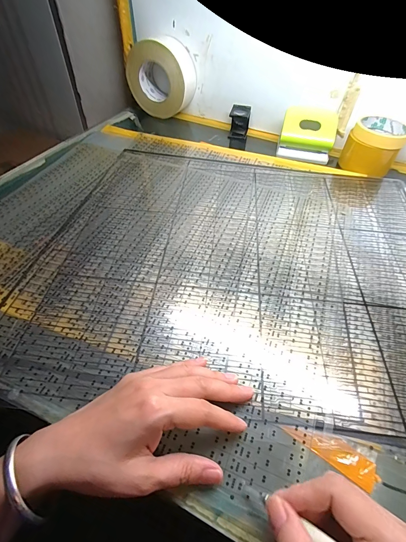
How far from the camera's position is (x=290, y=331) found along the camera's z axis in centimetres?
30.0

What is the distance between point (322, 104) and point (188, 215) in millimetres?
373

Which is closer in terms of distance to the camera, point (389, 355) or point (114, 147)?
point (389, 355)

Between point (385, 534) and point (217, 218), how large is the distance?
35.9cm

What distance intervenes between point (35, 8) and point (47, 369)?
1079 millimetres

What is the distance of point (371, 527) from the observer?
0.16 metres

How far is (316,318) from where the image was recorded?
31.3cm

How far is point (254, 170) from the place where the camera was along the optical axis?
519 mm

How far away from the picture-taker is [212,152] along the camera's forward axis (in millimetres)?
560

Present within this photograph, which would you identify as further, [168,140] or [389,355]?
[168,140]

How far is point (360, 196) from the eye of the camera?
18.79 inches

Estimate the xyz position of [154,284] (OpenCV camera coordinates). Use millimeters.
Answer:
(-58, 16, 337)

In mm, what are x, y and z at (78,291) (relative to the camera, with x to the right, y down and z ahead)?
(-144, 24, 329)

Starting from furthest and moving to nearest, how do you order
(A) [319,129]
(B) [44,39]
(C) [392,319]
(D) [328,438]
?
(B) [44,39] > (A) [319,129] > (C) [392,319] > (D) [328,438]

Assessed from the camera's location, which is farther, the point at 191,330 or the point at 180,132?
the point at 180,132

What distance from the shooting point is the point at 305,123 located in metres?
0.54

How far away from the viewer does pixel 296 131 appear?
0.54 meters

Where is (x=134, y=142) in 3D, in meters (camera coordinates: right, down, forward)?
(-0.141, -0.262, 0.580)

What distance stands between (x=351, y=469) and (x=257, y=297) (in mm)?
173

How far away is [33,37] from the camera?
877 millimetres

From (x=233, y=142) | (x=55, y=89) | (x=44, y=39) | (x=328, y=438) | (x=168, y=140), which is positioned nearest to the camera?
(x=328, y=438)

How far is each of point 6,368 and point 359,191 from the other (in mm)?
551
